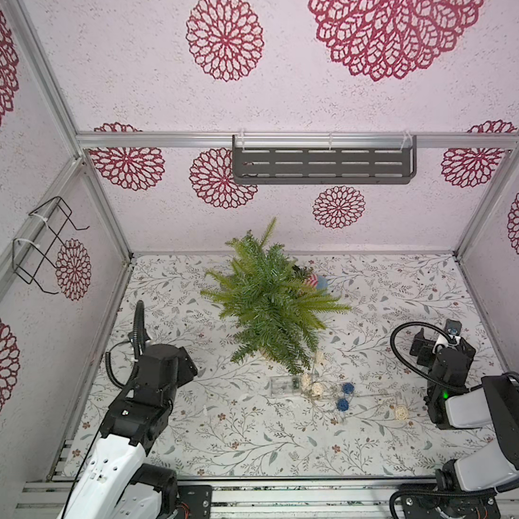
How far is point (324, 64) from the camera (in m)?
0.82
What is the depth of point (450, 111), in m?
0.91
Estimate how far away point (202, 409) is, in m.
0.89
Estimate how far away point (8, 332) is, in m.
0.74
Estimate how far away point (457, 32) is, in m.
0.78
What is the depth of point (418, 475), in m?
0.80
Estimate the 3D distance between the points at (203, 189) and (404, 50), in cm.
63.8
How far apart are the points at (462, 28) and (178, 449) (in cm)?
114.7
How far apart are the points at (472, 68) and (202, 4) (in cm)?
62.6
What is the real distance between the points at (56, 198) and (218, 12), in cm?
55.6
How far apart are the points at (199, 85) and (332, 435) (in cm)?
90.7
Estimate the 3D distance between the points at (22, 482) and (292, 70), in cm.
111.4
